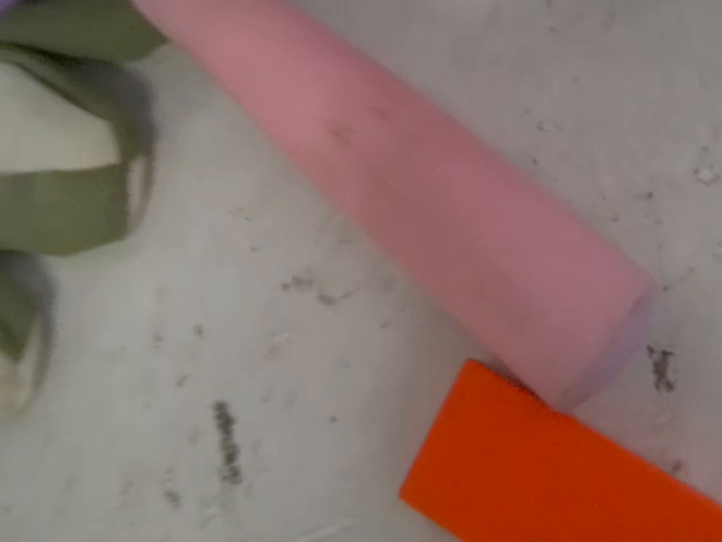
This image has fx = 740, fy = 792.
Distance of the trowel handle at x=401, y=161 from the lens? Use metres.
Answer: around 0.115m
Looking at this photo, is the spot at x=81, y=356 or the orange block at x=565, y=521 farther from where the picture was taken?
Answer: the spot at x=81, y=356
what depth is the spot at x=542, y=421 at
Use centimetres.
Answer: around 11.6cm
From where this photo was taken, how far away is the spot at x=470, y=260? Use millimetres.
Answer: around 111mm
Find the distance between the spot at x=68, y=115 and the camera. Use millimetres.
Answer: around 160mm
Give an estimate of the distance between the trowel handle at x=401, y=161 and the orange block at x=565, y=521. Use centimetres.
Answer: around 5.9cm
